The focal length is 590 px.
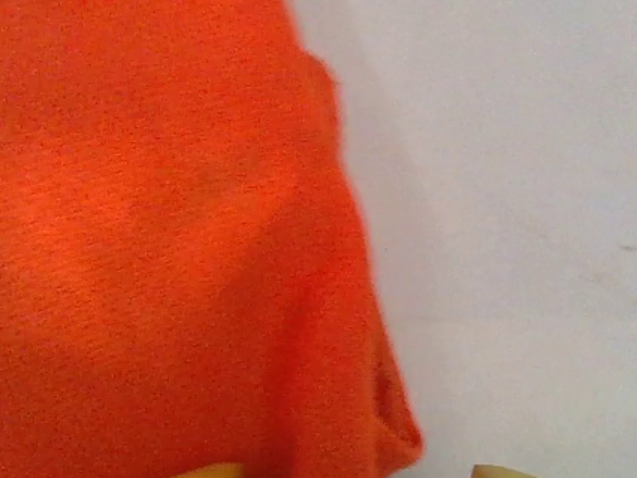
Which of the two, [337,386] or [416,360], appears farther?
[416,360]

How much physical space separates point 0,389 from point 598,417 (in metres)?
0.126

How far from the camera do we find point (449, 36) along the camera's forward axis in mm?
135

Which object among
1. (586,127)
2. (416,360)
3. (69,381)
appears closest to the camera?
(69,381)

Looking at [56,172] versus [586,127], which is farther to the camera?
[586,127]

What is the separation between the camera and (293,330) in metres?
0.092

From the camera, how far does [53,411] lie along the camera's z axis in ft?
0.284

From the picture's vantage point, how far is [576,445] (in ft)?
0.435

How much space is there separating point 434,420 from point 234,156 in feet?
0.226

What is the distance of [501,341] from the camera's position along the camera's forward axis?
130mm

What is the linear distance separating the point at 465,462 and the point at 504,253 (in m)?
0.048

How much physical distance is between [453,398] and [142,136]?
81 mm

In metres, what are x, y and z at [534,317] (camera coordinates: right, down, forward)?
(0.050, 0.018, 0.133)

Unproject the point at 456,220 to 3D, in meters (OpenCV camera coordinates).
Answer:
(0.031, -0.004, 0.130)

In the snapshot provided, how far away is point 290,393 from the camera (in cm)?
9.0

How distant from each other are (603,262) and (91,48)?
0.396 feet

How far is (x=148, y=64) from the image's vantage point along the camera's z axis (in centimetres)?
10.0

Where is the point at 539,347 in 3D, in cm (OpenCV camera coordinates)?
(5.1, 2.5, 13.3)

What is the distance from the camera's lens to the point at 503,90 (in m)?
0.138

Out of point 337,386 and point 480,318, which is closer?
point 337,386

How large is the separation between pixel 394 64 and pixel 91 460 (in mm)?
97

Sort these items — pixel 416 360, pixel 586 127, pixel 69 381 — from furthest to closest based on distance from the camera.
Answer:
pixel 586 127, pixel 416 360, pixel 69 381

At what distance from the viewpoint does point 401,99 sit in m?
0.129
